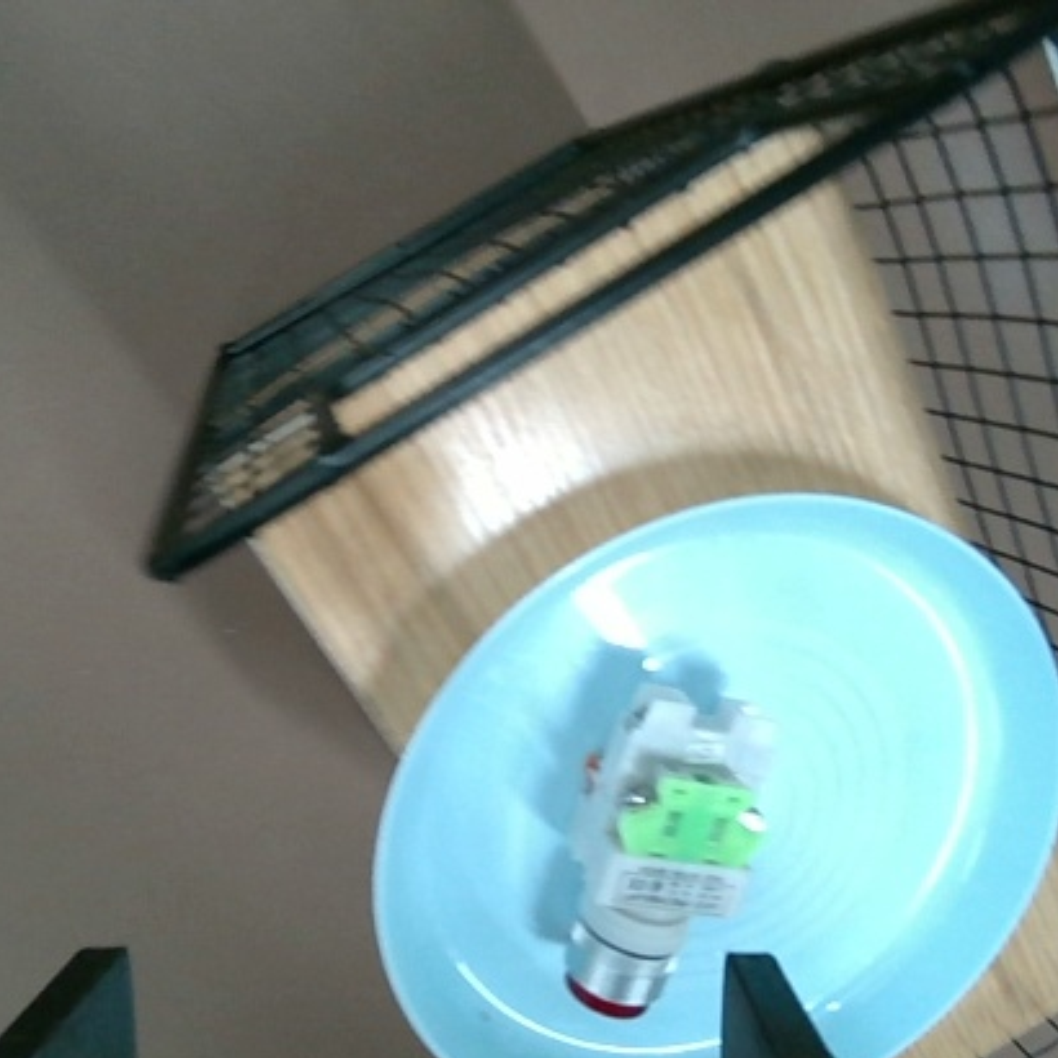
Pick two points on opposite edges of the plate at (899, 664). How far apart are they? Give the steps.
Actual size ≈ 18.2 cm
Opposite edges: (384, 955), (1057, 671)
Apparent size = √((1057 - 384)² + (955 - 671)²) = 730 px
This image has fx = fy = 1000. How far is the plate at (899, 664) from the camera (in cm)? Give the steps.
Distance from the camera = focal length · actual size / apparent size = 1000 · 18.2 / 730 = 24.9 cm
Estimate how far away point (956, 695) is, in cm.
26.5
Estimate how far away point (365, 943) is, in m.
0.451
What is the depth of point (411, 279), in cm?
29.7
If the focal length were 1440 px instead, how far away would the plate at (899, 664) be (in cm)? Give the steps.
Distance from the camera = focal length · actual size / apparent size = 1440 · 18.2 / 730 = 35.9 cm
